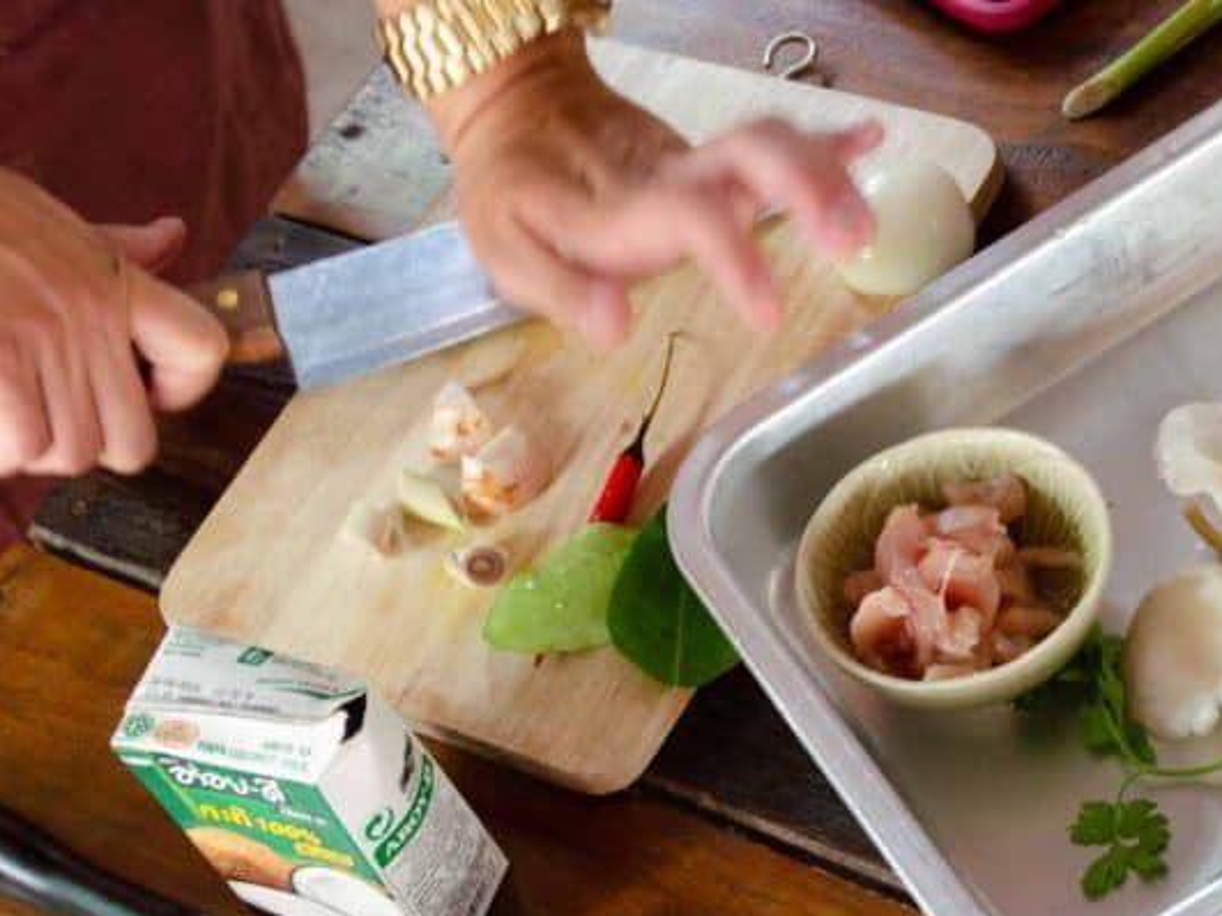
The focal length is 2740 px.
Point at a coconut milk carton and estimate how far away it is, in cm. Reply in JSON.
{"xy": [311, 799], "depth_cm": 73.7}
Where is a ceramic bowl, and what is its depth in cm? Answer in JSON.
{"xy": [919, 484], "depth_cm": 82.3}
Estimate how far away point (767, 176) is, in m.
0.77
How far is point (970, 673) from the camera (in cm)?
78.2
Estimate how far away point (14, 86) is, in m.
1.03
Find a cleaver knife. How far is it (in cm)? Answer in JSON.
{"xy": [300, 318], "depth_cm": 93.2}
